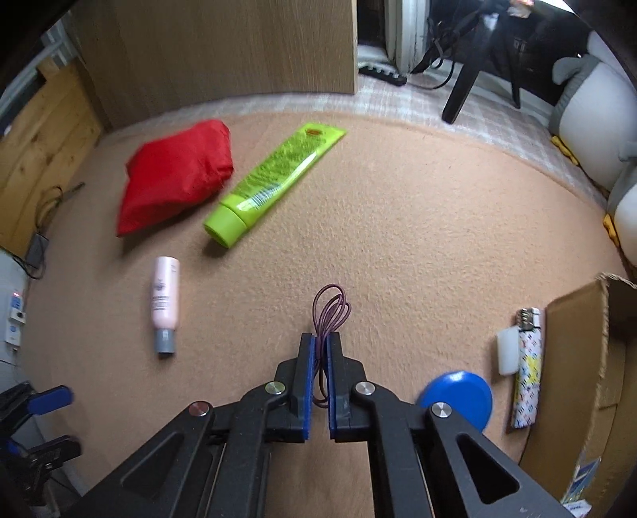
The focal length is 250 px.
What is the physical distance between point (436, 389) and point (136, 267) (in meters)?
0.26

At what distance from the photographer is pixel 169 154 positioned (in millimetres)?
174

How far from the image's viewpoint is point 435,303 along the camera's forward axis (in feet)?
0.48

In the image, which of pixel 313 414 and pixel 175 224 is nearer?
pixel 313 414

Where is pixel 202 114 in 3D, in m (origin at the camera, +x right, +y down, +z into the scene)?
(-0.171, -0.236, 0.272)

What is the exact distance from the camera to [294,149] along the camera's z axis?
0.19m

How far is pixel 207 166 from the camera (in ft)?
0.58

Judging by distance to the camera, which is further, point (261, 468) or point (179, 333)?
point (179, 333)

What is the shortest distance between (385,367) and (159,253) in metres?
0.21

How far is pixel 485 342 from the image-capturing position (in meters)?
0.13

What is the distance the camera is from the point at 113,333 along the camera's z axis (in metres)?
0.17

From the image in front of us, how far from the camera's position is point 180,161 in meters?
0.17

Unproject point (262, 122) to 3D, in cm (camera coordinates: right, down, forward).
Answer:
(-6.5, -17.4, 23.4)

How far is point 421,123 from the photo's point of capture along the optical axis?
20.9 centimetres

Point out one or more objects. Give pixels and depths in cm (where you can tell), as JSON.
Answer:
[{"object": "bright green tube", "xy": [271, 179], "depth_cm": 18.2}, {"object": "red pouch", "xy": [175, 175], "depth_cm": 17.1}, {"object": "purple hair tie", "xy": [329, 309]}, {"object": "small pink bottle", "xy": [163, 299], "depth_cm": 15.3}, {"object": "round blue lid", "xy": [458, 395], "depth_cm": 11.3}, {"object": "patterned lighter", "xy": [526, 366]}]

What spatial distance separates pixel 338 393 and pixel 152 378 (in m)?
0.16

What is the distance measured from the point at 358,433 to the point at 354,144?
21.9 centimetres

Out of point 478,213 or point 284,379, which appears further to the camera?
point 478,213
